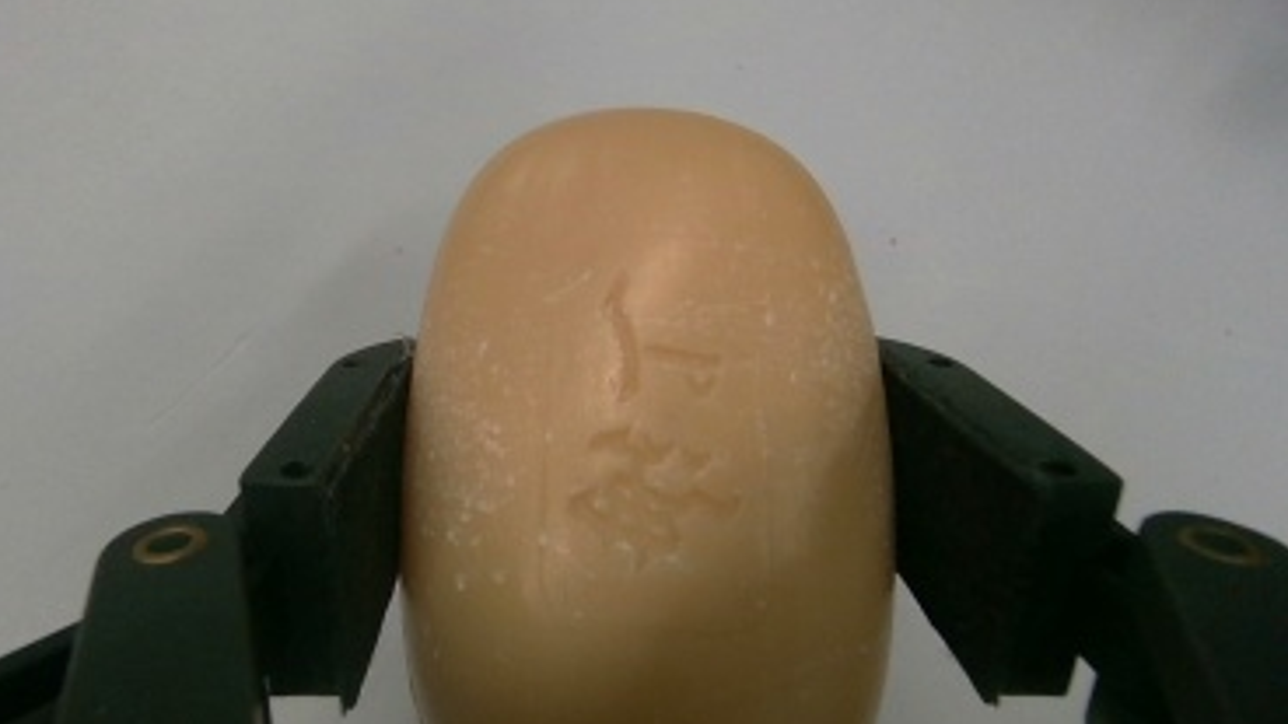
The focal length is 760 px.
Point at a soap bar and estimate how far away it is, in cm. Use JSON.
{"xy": [645, 494], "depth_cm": 7.2}
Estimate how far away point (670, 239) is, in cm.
8.1
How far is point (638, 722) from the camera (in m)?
0.07
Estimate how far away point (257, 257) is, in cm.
16.6
